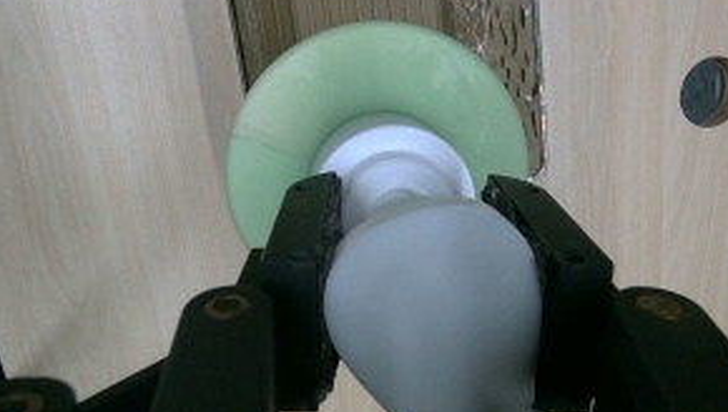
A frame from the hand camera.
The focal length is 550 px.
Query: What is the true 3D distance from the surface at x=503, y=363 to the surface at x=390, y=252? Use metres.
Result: 0.023 meters
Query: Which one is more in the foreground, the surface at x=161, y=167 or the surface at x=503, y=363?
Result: the surface at x=503, y=363
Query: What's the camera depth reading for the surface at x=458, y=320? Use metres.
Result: 0.078 meters
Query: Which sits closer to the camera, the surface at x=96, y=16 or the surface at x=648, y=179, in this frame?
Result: the surface at x=96, y=16
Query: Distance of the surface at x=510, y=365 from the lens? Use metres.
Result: 0.079 meters
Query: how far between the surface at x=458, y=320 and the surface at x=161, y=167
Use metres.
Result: 0.309 meters
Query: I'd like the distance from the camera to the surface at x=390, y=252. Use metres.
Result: 0.077 meters
